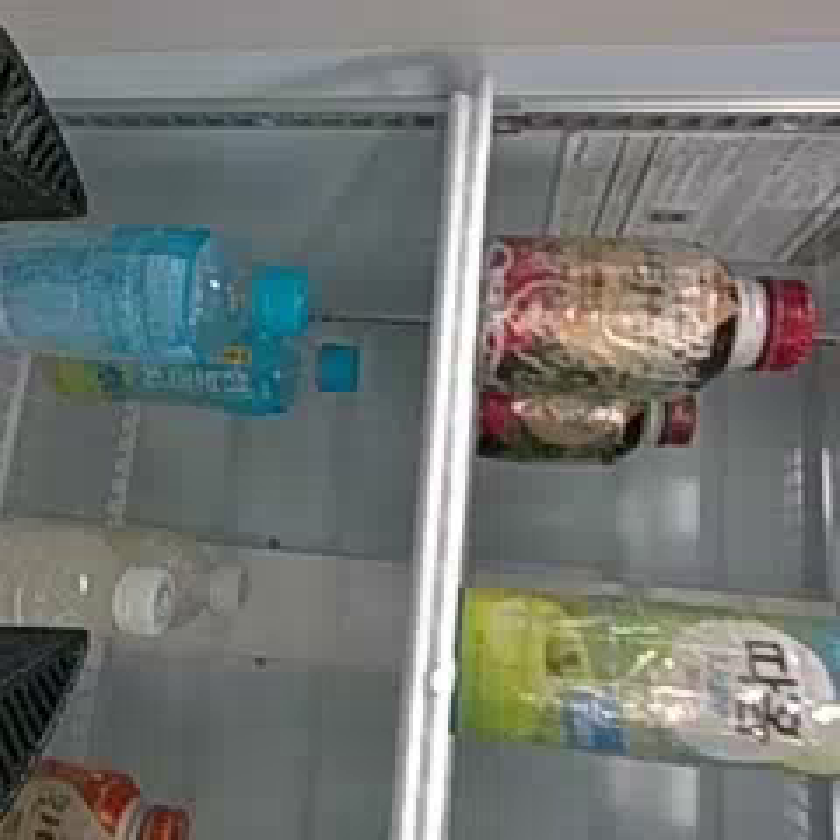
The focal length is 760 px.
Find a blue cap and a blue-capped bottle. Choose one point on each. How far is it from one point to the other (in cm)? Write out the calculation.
Blue cap: pixel (281, 285), depth ~ 33.7 cm
Blue-capped bottle: pixel (131, 292), depth ~ 32.3 cm
Gap across the image ~ 6.3 cm
Depth gap = 33.7 - 32.3 = 1.4 cm
Total distance = sqrt(gap across the image**2 + depth gap**2) = sqrt(6.3**2 + 1.4**2) = 6.5 cm
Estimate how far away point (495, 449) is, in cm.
45.6
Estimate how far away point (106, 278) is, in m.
0.322
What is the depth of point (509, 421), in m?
0.440
